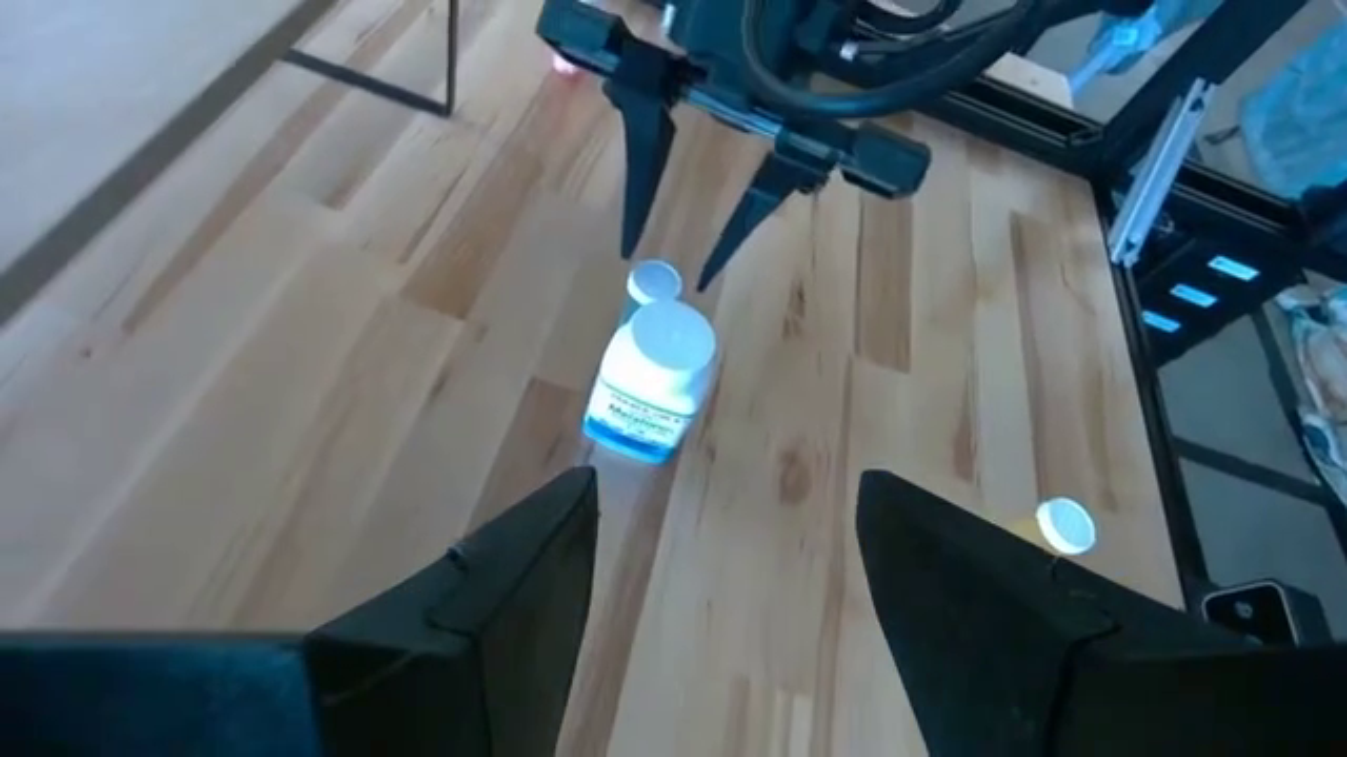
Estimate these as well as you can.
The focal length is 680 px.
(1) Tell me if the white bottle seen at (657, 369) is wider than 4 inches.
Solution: no
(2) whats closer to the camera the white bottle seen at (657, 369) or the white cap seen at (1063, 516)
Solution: Comparing how far the white bottle seen at (657, 369) and the white cap seen at (1063, 516) are from the camera, the nearer is the white bottle.
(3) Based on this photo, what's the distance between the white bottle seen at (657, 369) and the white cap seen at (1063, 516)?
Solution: From the white bottle seen at (657, 369) to the white cap seen at (1063, 516) it is 8.5 inches.
